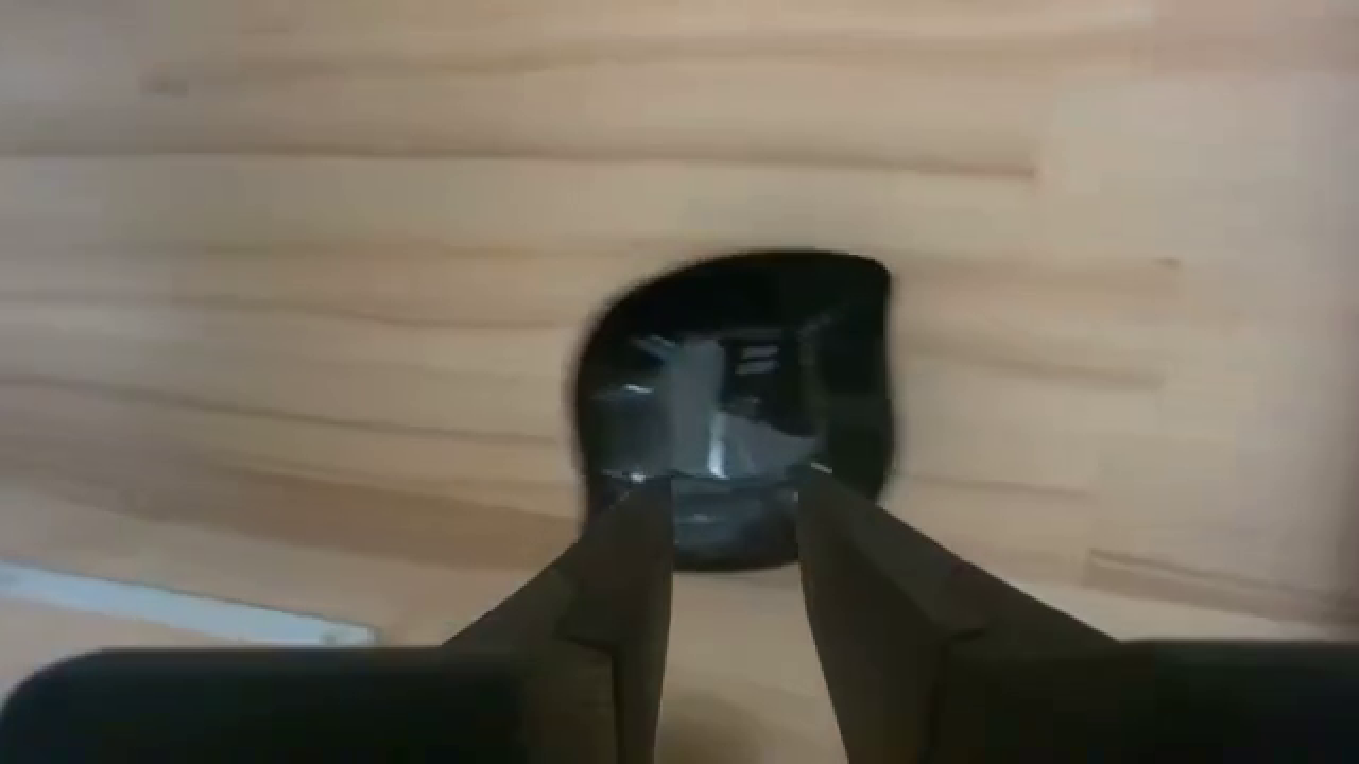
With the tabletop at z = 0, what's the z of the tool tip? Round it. ~10 cm
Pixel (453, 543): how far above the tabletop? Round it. ~0 cm
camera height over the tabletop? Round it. ~20 cm
